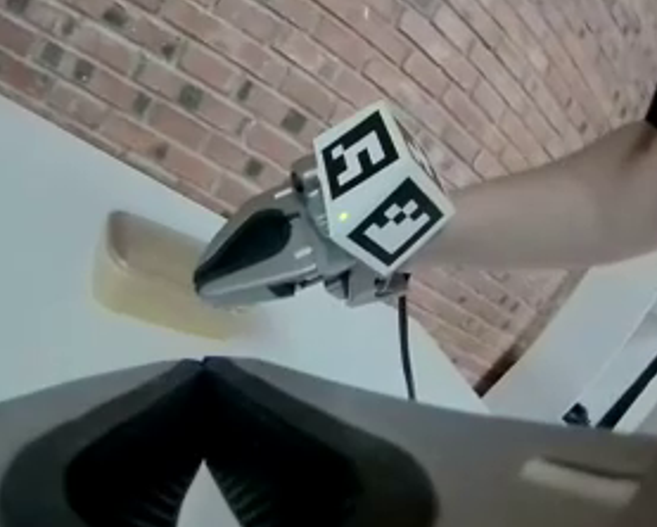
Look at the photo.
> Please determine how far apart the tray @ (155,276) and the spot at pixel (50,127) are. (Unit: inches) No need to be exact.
Just about 17 in.
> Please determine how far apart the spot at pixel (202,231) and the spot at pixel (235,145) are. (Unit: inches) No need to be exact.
Just about 7 in.
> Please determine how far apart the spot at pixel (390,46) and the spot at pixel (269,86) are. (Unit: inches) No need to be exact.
Just about 10 in.
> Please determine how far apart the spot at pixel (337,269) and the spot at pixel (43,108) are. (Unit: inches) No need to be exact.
Just about 23 in.
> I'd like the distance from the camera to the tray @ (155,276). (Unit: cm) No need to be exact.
29 cm, roughly.
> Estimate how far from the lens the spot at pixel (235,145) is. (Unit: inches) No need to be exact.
That's 25 in.
